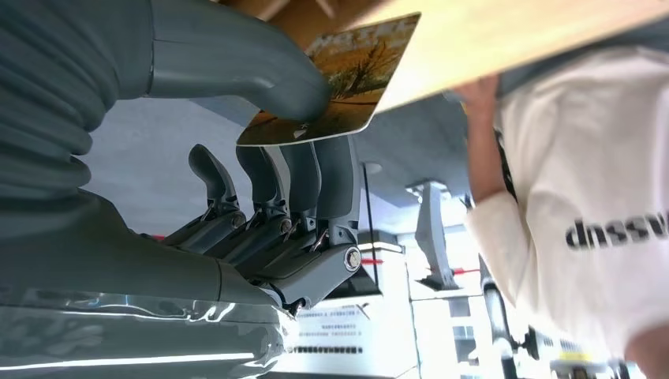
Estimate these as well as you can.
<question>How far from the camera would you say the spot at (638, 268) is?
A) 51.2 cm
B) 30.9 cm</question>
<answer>A) 51.2 cm</answer>
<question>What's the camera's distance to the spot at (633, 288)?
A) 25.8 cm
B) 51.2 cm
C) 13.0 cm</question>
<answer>B) 51.2 cm</answer>
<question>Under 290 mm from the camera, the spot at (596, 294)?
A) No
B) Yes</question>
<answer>A) No</answer>
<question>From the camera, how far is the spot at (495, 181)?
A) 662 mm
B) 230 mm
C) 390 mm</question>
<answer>A) 662 mm</answer>
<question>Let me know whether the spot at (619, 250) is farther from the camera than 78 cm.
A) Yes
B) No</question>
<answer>B) No</answer>
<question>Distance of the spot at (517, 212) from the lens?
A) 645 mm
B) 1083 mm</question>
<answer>A) 645 mm</answer>
